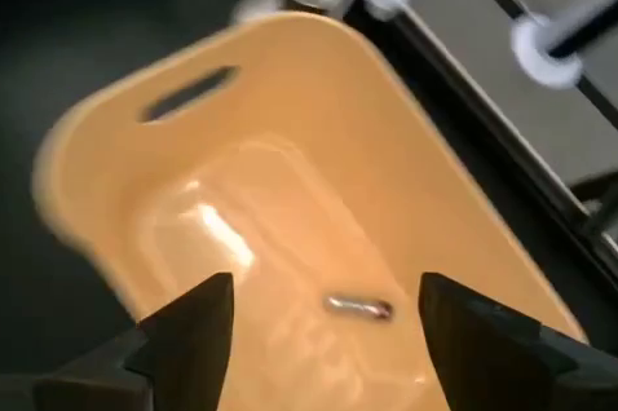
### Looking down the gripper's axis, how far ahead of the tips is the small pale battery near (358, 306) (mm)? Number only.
192

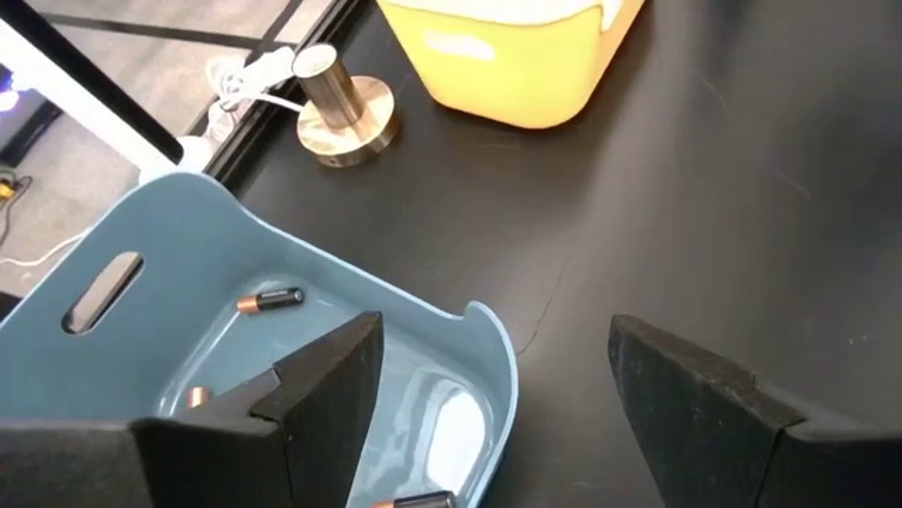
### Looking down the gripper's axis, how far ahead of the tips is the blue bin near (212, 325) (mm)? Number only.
239

